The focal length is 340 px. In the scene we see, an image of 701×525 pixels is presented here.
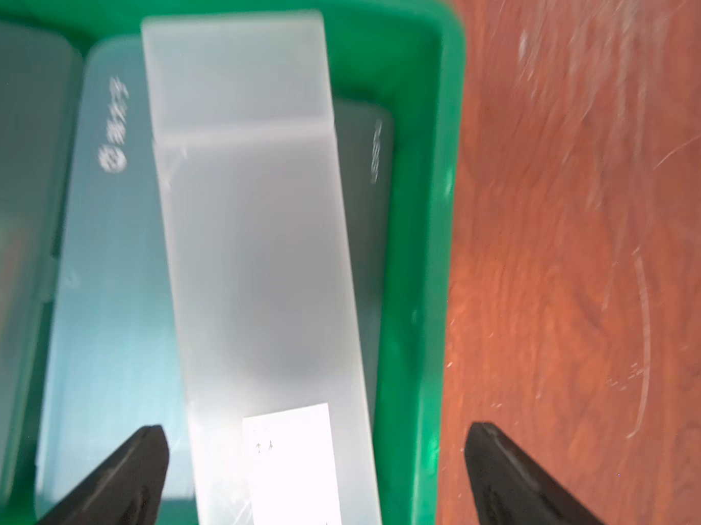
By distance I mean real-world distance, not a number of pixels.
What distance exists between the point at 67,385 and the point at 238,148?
4.83 inches

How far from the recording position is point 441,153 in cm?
14.6

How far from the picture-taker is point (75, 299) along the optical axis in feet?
0.467

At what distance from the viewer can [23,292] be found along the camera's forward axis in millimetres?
136

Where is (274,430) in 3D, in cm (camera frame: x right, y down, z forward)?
(-3.1, 6.2, 13.5)

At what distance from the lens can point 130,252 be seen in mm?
148

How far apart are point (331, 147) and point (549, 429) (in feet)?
0.739

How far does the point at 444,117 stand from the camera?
0.481 feet

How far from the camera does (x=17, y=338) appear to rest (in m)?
0.136

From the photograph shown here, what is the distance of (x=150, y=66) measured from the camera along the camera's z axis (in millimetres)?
126

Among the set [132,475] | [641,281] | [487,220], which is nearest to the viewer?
[132,475]

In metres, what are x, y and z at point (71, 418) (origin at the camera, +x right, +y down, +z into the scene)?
(-0.123, 0.064, 0.142)

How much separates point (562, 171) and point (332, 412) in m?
0.216

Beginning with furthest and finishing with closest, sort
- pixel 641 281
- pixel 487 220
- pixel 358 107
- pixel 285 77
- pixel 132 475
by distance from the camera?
pixel 641 281
pixel 487 220
pixel 358 107
pixel 285 77
pixel 132 475

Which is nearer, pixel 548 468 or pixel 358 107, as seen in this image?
pixel 358 107

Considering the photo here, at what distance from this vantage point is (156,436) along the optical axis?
0.290ft

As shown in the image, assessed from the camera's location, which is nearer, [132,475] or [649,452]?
[132,475]

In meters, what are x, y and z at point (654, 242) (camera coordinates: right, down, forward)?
(0.218, -0.014, 0.267)

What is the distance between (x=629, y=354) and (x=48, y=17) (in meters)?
0.385

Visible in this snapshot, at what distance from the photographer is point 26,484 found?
13.9cm

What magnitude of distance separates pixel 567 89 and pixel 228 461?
0.958 ft

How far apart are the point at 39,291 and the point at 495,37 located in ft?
0.950

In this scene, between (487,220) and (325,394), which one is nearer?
(325,394)
